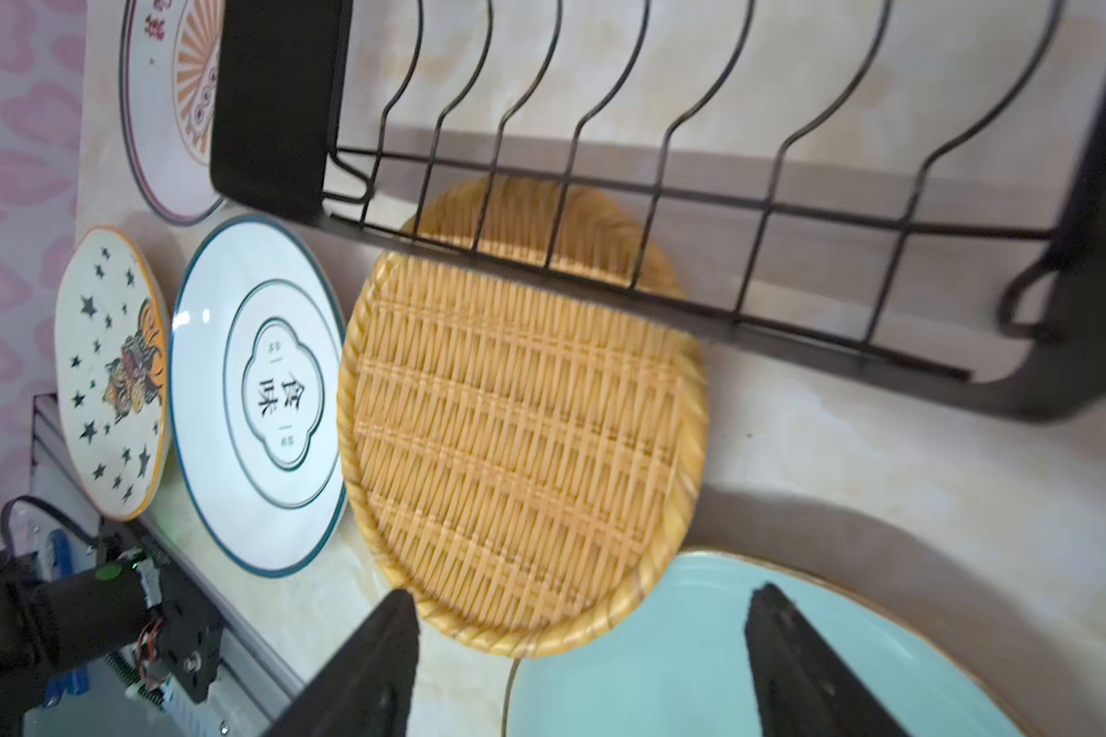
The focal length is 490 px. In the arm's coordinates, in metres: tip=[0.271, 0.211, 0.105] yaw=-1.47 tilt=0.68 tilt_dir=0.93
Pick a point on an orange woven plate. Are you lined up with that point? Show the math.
Orange woven plate: at (524, 402)
Going straight down, the gripper lands at: (687, 497)
Gap right in the picture: about -0.072 m
Gap up in the picture: about 0.021 m
Picture right, in the arm's axes = (cos(yaw), sin(yaw)) = (cos(-1.47), sin(-1.47)) = (0.101, -0.995)
Picture up, in the arm's axes = (-sin(yaw), cos(yaw)) = (0.995, 0.101)
Move = gap right * picture right + gap up * picture up = -0.072 * (0.101, -0.995) + 0.021 * (0.995, 0.101) = (0.014, 0.074) m
New position = tip + move = (0.271, 0.211) + (0.014, 0.074) = (0.285, 0.285) m
Distance to move = sqrt(0.014^2 + 0.074^2) = 0.075 m
Lined up (within 0.02 m)? 0.075 >= 0.02, so no
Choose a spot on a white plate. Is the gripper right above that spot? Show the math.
White plate: at (257, 318)
Going straight down, the gripper lands at: (687, 497)
Gap right in the picture: about -0.299 m
Gap up in the picture: about 0.054 m
Picture right, in the arm's axes = (cos(yaw), sin(yaw)) = (cos(-1.47), sin(-1.47)) = (0.101, -0.995)
Picture up, in the arm's axes = (-sin(yaw), cos(yaw)) = (0.995, 0.101)
Move = gap right * picture right + gap up * picture up = -0.299 * (0.101, -0.995) + 0.054 * (0.995, 0.101) = (0.024, 0.303) m
New position = tip + move = (0.271, 0.211) + (0.024, 0.303) = (0.295, 0.514) m
Distance to move = sqrt(0.024^2 + 0.303^2) = 0.304 m
Lined up (within 0.02 m)? 0.304 >= 0.02, so no
